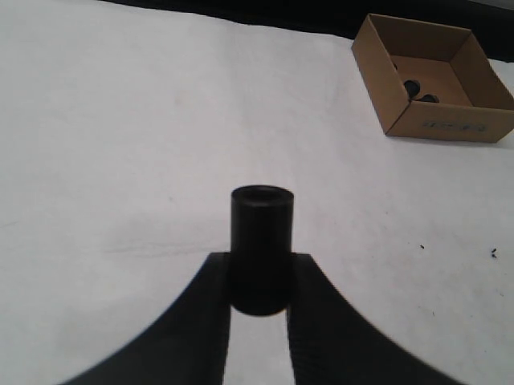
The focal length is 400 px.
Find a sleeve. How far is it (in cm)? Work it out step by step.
Pixel: (262, 233)
Edge pixels: (230, 251), (291, 251)
Size in pixels = 291 - 230 = 61 px
Real size ≈ 1.7 cm
Depth = focal length · real size / size in pixels = 400 · 1.7 / 61 = 11.1 cm
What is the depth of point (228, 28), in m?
0.461
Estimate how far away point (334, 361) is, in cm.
6.6
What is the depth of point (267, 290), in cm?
11.0
